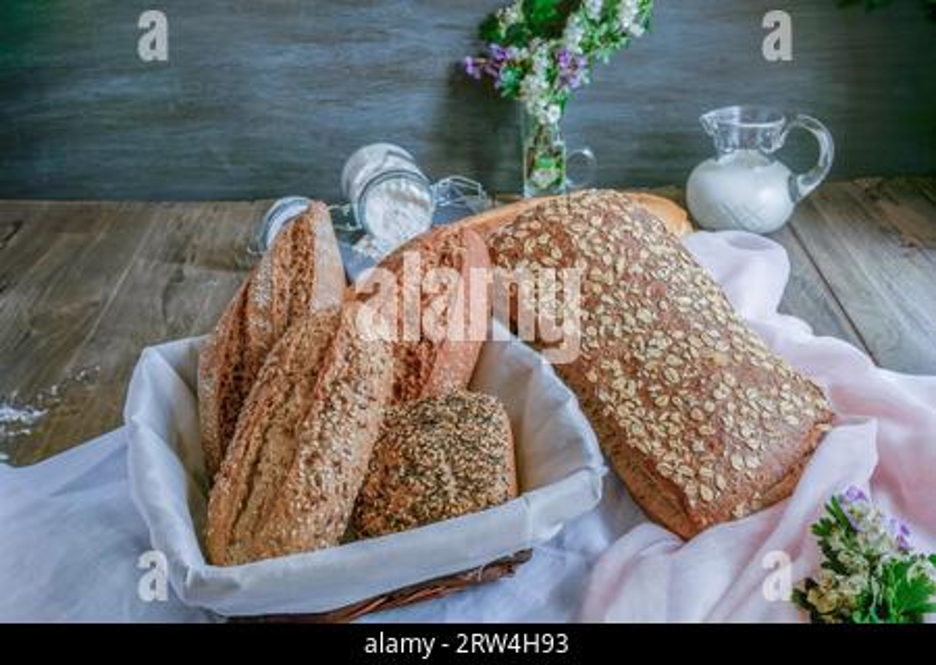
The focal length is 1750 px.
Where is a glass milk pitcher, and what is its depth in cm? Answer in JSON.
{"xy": [751, 169], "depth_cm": 149.5}
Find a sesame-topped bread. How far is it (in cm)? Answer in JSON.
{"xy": [668, 366], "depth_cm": 109.8}
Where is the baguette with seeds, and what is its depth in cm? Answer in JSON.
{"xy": [265, 323], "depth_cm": 109.1}
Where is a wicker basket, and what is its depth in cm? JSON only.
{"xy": [404, 595], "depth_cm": 99.4}
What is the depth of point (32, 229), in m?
1.58
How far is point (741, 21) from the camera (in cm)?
156.7
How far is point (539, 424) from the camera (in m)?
1.06
